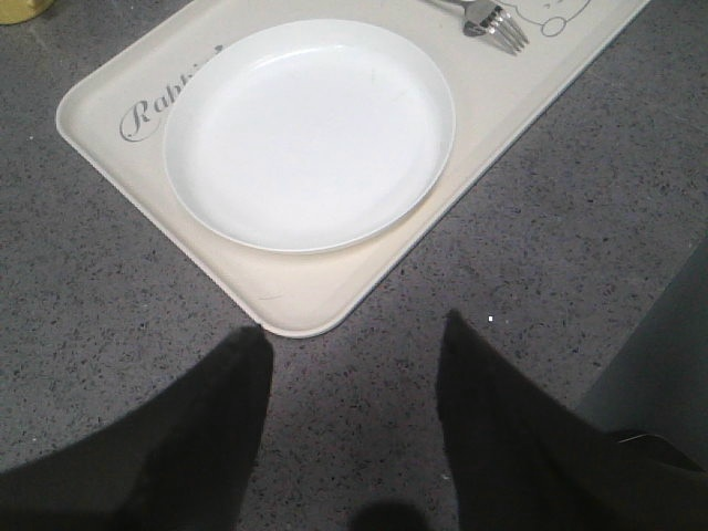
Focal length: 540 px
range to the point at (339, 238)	31.9 cm
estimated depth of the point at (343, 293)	30.4 cm
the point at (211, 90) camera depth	37.6 cm
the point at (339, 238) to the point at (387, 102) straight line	10.8 cm
